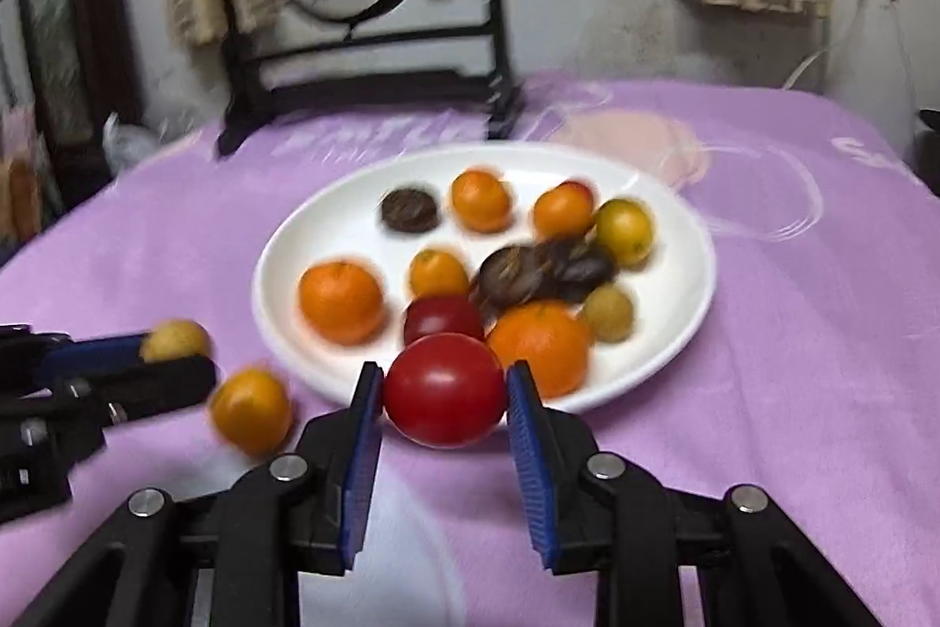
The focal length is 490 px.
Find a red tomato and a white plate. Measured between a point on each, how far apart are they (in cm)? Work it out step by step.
Red tomato: at (444, 387), depth ≈ 10.8 cm
White plate: at (338, 224), depth ≈ 32.6 cm
Offset across the image ≈ 9.0 cm
Depth offset = 32.6 - 10.8 = 21.8 cm
Distance = √(offset across the image² + depth offset²) = √(9.0² + 21.8²) = 23.6 cm
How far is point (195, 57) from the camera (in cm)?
128.4
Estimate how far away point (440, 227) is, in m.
0.328
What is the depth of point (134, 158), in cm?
106.1
